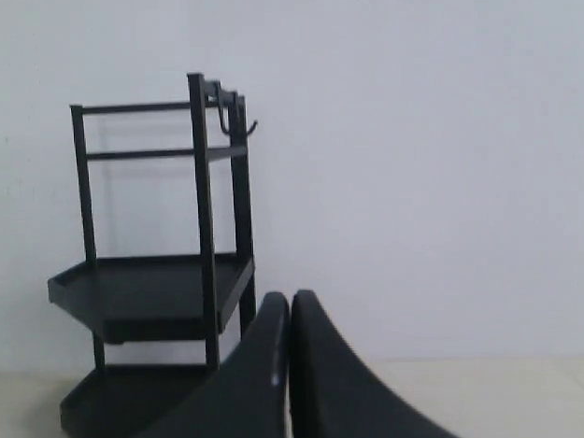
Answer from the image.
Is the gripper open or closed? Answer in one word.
Closed

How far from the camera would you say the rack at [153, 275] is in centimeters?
From where the picture was taken, the rack at [153, 275] is about 56.7 centimetres away.

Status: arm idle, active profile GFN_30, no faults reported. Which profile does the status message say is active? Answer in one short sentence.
The active profile is GFN_30.

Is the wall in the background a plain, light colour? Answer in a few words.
Yes, it is.

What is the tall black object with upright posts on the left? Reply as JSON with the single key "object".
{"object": "rack"}

